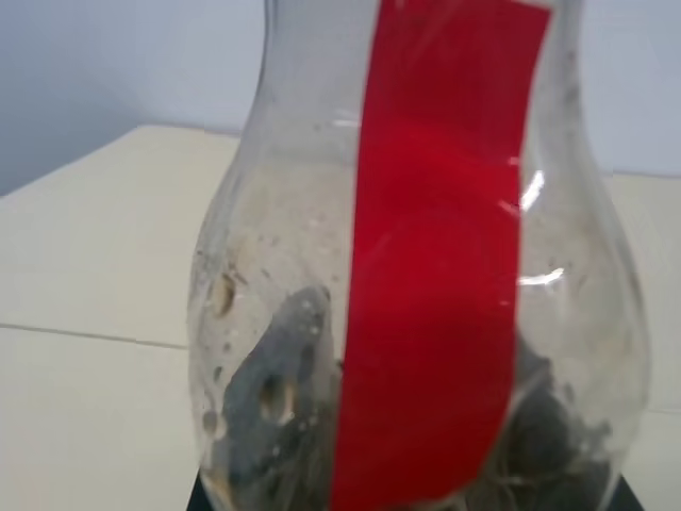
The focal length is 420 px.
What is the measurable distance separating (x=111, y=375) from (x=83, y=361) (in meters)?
0.022

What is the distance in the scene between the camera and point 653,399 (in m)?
0.243

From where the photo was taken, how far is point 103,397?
0.720 ft

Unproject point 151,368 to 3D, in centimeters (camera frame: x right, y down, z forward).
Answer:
(-11.0, 6.5, 23.8)

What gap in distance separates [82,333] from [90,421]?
0.240ft

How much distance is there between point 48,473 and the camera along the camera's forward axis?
18.2 cm

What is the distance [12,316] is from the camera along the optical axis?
0.880 ft

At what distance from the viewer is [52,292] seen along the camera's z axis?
293 mm

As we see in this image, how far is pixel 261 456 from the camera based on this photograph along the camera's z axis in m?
0.098

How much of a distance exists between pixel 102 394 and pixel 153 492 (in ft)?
0.229

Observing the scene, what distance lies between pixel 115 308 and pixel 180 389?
9.4cm

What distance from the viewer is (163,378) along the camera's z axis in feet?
0.764

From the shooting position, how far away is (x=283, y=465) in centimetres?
9.0

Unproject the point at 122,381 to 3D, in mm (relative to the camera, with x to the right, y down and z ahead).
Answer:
(-122, 69, 229)

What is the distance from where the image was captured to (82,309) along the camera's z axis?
0.279m

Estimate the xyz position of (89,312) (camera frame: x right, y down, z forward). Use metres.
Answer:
(-0.170, 0.037, 0.277)

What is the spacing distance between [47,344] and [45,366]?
0.067ft
